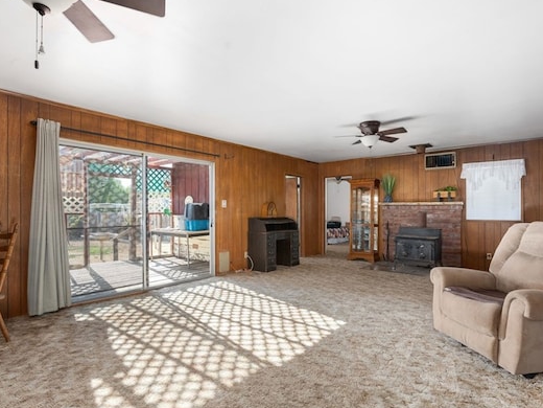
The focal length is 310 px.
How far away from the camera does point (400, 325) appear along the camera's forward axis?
2991 mm

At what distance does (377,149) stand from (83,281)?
5612 millimetres

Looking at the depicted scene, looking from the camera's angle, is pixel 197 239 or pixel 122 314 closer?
pixel 122 314

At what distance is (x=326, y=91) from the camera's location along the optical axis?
3.28 m

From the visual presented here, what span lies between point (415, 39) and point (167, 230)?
5314 mm

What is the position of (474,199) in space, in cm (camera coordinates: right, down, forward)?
(390, -9, 573)

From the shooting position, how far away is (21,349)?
2.71 metres

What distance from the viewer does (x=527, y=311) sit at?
6.17 feet

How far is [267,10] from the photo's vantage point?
197 centimetres

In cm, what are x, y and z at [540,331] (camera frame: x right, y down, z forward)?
(177, 84, 193)

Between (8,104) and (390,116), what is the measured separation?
4.40 m

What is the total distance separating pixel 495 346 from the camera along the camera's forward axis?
2.09m

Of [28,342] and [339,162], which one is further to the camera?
[339,162]

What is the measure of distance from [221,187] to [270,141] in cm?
122

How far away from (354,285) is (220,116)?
123 inches

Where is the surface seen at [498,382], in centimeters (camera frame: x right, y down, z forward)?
(152, 119, 197)

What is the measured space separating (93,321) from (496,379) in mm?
3622

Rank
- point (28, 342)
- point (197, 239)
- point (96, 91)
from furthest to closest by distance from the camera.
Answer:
point (197, 239), point (96, 91), point (28, 342)

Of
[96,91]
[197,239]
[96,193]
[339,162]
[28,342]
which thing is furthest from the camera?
[339,162]

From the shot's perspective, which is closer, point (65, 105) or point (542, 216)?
point (65, 105)

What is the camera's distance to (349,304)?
3710 millimetres

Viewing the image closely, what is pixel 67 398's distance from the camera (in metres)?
1.99

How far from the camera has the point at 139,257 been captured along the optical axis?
4643 mm
